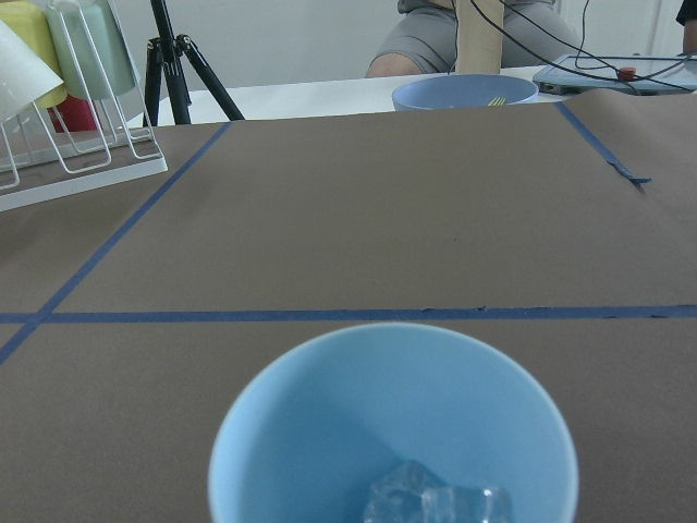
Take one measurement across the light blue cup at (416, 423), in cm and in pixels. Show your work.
True size ~ 7.6 cm
Edges: (222, 423), (564, 423)
Size in the image = 564 - 222 = 342 px
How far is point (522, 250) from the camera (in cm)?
33.2
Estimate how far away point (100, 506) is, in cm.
20.0
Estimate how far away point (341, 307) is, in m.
0.297
